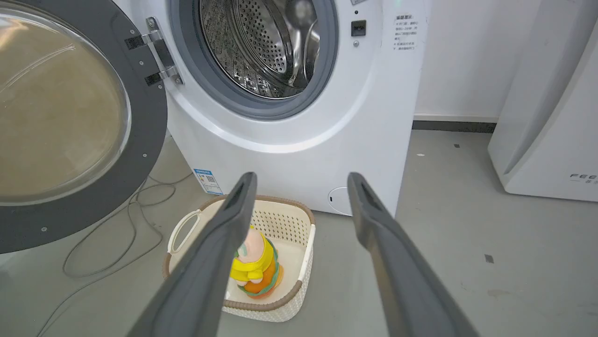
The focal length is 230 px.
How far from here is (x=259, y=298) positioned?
0.496 m

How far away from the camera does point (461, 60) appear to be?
2.393ft

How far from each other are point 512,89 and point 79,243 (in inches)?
55.78

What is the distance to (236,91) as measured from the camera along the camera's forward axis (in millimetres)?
559

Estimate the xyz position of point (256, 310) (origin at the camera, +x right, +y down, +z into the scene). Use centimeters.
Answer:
(-6.8, 23.8, 37.1)

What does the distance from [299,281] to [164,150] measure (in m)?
1.041

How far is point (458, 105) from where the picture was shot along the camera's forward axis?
819 millimetres

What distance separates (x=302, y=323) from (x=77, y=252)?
76.5 cm

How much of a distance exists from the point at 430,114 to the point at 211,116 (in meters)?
0.786

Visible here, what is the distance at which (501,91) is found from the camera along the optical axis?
745 millimetres

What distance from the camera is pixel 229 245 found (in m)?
0.076

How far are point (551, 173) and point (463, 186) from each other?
7.77 inches

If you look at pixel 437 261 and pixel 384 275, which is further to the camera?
pixel 437 261

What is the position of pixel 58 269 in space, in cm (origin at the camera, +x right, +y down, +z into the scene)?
(-73.5, 32.2, 66.3)

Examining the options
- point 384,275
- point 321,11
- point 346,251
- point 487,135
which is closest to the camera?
point 384,275

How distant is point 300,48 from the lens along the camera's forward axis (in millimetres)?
759

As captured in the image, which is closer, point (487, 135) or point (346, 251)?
point (346, 251)

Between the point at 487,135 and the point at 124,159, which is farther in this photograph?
the point at 487,135

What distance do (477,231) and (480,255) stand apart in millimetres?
68

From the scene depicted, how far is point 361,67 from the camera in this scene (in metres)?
0.390

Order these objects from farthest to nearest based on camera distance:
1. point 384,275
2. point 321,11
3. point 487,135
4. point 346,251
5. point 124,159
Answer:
point 487,135
point 346,251
point 124,159
point 321,11
point 384,275

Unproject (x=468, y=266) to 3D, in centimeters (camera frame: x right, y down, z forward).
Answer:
(38.8, 23.0, 50.7)

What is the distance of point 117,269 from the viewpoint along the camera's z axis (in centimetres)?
63.9
